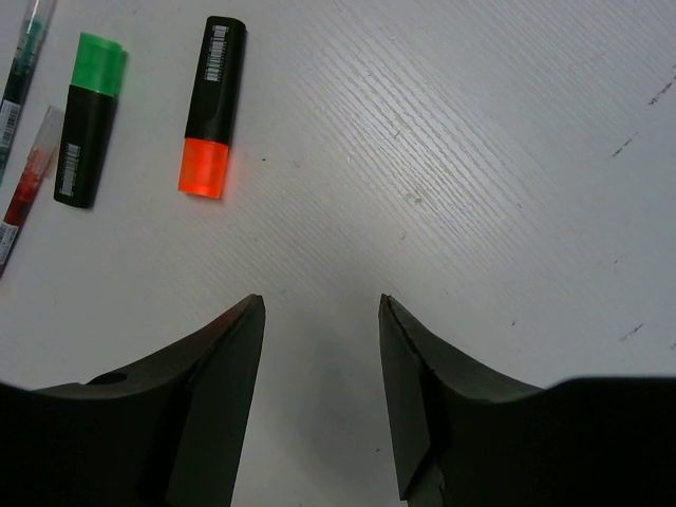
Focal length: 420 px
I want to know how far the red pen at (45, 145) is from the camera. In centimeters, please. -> About 26.3 cm.
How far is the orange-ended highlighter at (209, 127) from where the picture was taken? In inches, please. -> About 9.5 in.
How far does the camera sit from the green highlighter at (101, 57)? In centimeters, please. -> About 24.9 cm.
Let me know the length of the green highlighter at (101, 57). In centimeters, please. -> About 10.5 cm.
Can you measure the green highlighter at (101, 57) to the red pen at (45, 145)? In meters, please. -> About 0.068 m.
